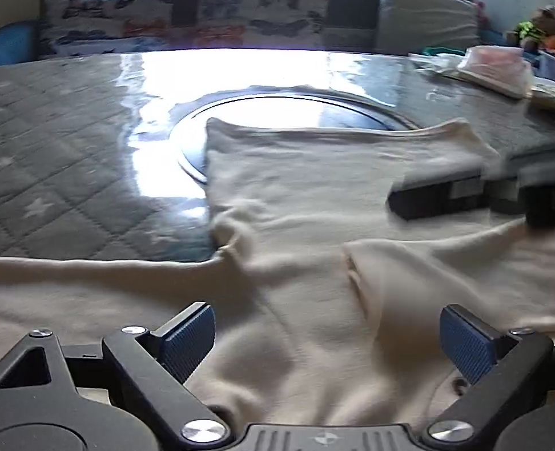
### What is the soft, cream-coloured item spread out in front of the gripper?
A garment, apparently a shirt

### Can you estimate how far the cream long-sleeved shirt seen at [325, 205] is from the quilted grey counter seen at [11, 171]?
27.8 centimetres

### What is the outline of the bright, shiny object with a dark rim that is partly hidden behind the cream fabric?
Rounded, like a circle

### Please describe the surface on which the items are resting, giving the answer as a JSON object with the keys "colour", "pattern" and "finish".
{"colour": "grey", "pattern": "quilted diamonds with stars", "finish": "glossy"}

### Estimate depth: the quilted grey counter seen at [11, 171].
32.6 centimetres

### depth from camera for the cream long-sleeved shirt seen at [325, 205]
31.2 centimetres

